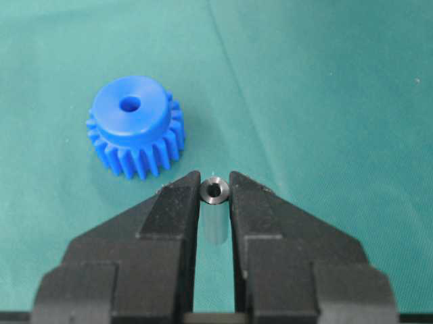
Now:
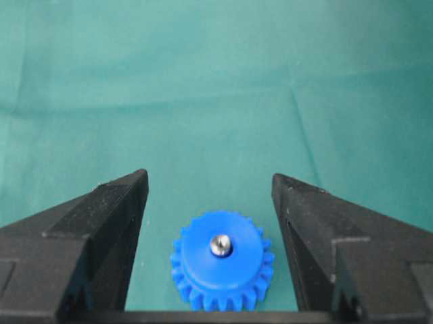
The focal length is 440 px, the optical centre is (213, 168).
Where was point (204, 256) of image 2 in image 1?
[114, 112]
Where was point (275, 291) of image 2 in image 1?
[189, 151]
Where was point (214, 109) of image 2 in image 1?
[129, 10]
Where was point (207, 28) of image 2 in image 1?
out of view
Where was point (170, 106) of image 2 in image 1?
[88, 11]
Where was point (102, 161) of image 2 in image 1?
[24, 62]
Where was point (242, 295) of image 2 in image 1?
[153, 145]
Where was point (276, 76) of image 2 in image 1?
out of view
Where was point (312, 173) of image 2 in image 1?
[222, 55]
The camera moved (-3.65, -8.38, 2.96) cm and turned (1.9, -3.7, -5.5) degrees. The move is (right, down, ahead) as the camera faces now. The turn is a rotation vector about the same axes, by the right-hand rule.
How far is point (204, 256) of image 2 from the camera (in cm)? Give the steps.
Match in image 1: (114, 112)
Lens distortion: small
Without the rotation = (114, 112) rotated by (-1.9, 3.7, 5.5) degrees = (149, 120)
Shift in y = 120 - 256 = -136 px
Pixels from centre = 120 - 168 = -48 px
Depth = (focal length · move down - pixels from centre · move ahead) / shift = (440 · (-8.38) - (-48) · 2.96) / (-136) = (-3687.2 - (-142.08)) / (-136) = -3545.12 / (-136) = 26.1 cm
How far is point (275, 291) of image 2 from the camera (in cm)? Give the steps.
Match in image 1: (189, 151)
Lens distortion: small
Without the rotation = (189, 151) rotated by (-1.9, 3.7, 5.5) degrees = (218, 165)
Shift in y = 165 - 291 = -126 px
Pixels from centre = 165 - 168 = -3 px
Depth = (focal length · move down - pixels from centre · move ahead) / shift = (440 · (-8.38) - (-3) · 2.96) / (-126) = (-3687.2 - (-8.88)) / (-126) = -3678.32 / (-126) = 29.2 cm
